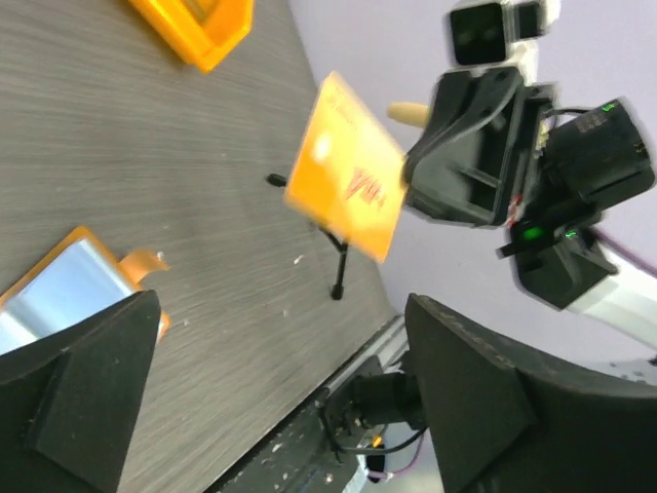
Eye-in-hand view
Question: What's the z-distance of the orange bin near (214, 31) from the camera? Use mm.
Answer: 498 mm.

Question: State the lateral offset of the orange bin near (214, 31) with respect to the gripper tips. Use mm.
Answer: Should be 79 mm left.

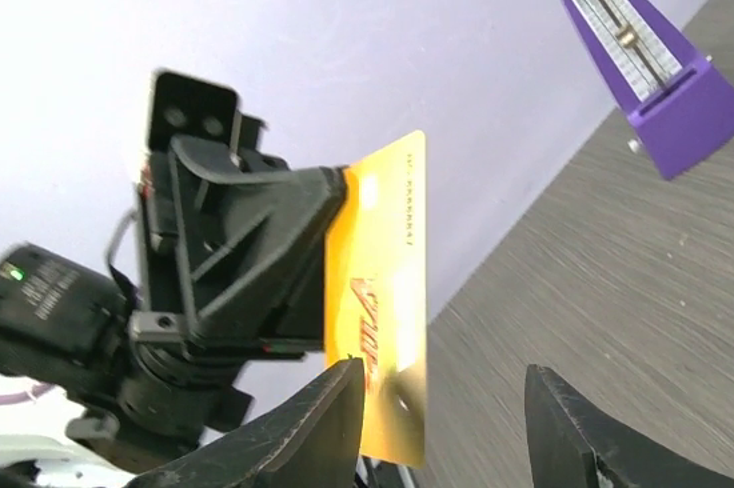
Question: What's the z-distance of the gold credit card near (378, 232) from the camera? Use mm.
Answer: 162 mm.

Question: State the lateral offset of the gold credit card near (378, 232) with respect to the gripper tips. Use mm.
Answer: Should be 17 mm left.

